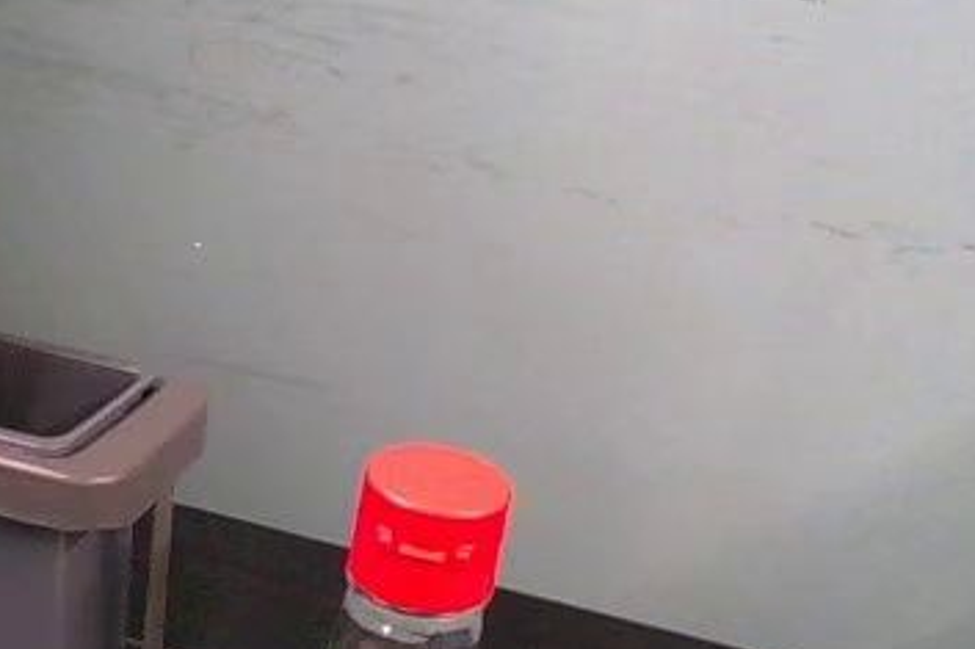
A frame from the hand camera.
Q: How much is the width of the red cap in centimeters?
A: approx. 2.7 cm
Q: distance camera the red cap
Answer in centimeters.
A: approx. 19.7 cm
